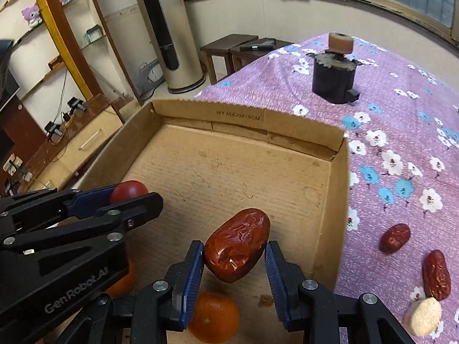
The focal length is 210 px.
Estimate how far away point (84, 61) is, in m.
1.070
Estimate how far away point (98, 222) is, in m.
0.085
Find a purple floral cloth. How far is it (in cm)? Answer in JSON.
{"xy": [406, 186], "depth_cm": 15.0}
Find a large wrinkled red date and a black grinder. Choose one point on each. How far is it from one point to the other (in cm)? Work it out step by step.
Large wrinkled red date: pixel (236, 245), depth ≈ 10.8 cm
Black grinder: pixel (333, 77), depth ≈ 20.2 cm
Offset across the image ≈ 20.7 cm
Depth offset = 20.2 - 10.8 = 9.4 cm
Straight-line distance = √(offset across the image² + depth offset²) = √(20.7² + 9.4²) = 22.7 cm
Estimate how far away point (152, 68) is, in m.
1.647
